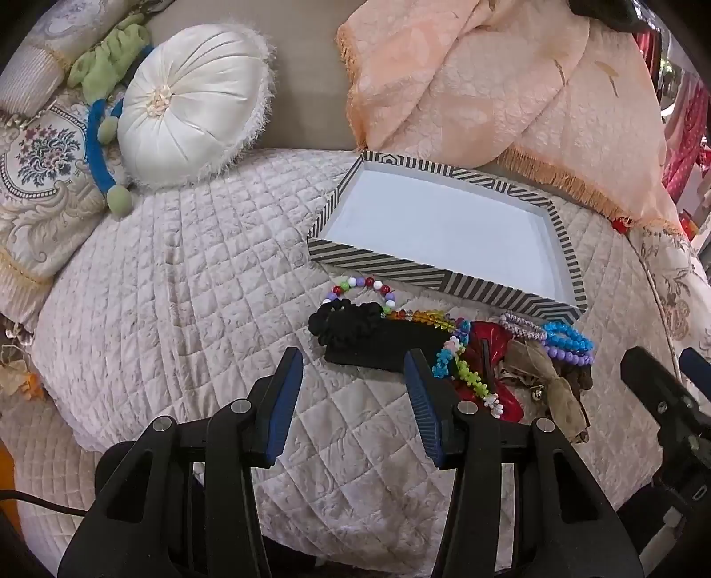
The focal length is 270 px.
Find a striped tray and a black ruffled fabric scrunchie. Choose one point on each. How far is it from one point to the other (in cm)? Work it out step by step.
Striped tray: at (354, 258), depth ≈ 28.2 cm
Black ruffled fabric scrunchie: at (354, 334), depth ≈ 22.0 cm
Gap in the image plane ≈ 6.9 cm
Depth gap = 28.2 - 22.0 = 6.2 cm
Total distance = sqrt(gap in the image plane^2 + depth gap^2) = sqrt(6.9^2 + 6.2^2) = 9.3 cm
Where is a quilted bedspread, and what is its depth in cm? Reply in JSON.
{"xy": [183, 299], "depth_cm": 27.4}
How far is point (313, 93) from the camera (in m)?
0.45
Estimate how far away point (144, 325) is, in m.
0.25
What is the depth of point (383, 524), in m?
0.15
